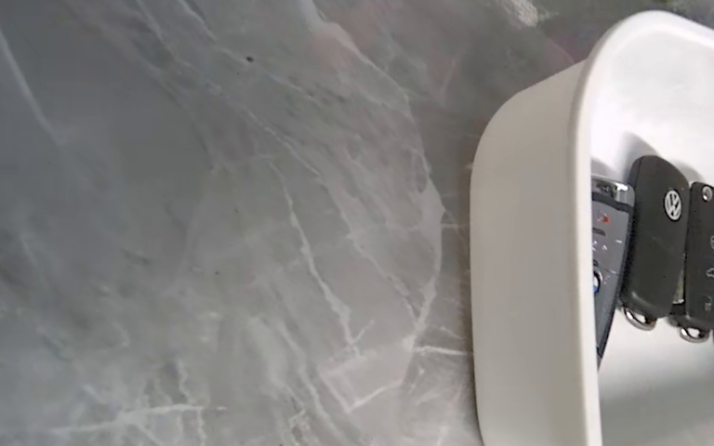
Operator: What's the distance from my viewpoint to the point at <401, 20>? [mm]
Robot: approximately 209 millimetres
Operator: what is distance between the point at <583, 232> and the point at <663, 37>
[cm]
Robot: approximately 6.7 centimetres
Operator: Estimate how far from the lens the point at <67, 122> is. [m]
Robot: approximately 0.164 metres
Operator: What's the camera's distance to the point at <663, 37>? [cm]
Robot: approximately 17.8 centimetres
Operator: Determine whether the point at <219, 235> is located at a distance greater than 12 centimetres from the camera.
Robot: yes
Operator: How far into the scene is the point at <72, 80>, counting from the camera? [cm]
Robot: approximately 16.5 centimetres
